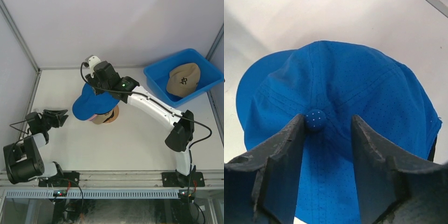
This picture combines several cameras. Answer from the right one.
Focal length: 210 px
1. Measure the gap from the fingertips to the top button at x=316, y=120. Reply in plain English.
From the fingertips, the distance to the top button at x=316, y=120 comes to 8 millimetres.
